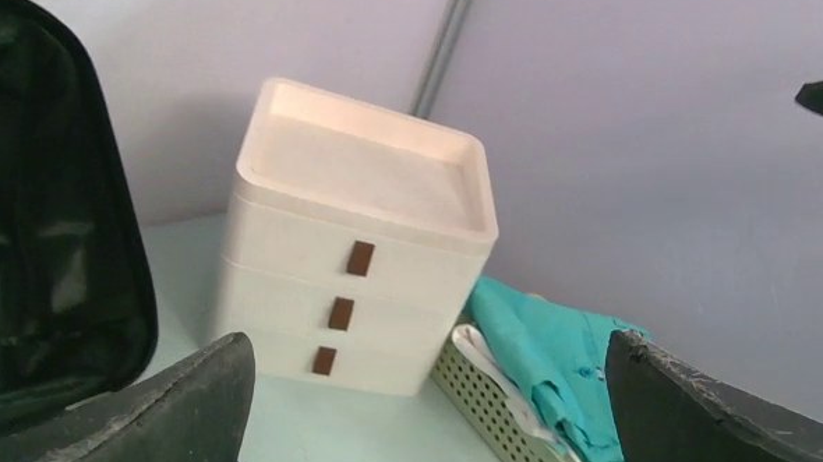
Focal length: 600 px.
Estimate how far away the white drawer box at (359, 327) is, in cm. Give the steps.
Real span ≈ 25.0 cm
Endpoints: (218, 299), (440, 344)
Span in the image = √((440 - 218)² + (344 - 299)²) = 227 px
Distance from the camera = focal length · real span / span in the image = 600 · 25.0 / 227 = 66.1 cm
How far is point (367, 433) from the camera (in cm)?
69.1
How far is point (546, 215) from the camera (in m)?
1.002
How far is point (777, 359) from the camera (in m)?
0.822
